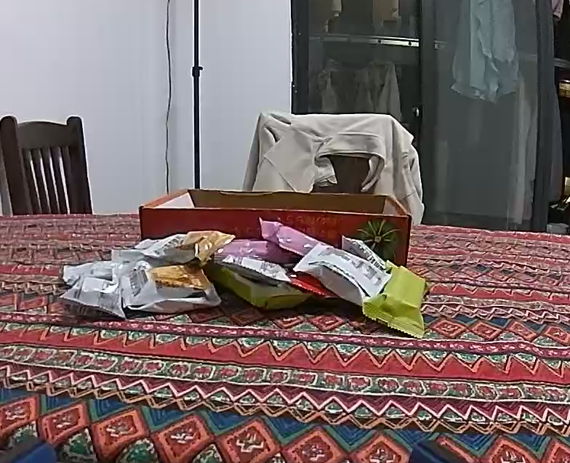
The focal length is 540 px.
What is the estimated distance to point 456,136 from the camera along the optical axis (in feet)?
8.834

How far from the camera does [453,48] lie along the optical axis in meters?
2.619

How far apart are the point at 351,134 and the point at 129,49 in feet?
2.880

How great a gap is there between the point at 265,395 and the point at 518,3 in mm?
2840

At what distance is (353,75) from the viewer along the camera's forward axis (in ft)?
8.451

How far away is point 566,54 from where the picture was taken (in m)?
2.829

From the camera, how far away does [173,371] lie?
35.7cm

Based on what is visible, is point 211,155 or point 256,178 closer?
point 256,178

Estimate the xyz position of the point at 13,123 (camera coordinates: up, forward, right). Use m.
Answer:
(0.273, 1.134, -0.620)

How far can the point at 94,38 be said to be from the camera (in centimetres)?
160.9

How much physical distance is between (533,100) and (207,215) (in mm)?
2436

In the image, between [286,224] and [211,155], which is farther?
[211,155]

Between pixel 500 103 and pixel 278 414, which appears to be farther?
pixel 500 103

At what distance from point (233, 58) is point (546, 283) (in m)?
1.825

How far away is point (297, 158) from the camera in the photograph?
64.59 inches

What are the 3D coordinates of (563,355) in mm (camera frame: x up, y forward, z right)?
(-93, 400, 234)

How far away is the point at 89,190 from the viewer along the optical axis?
153.2cm

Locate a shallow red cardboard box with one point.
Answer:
[211, 220]
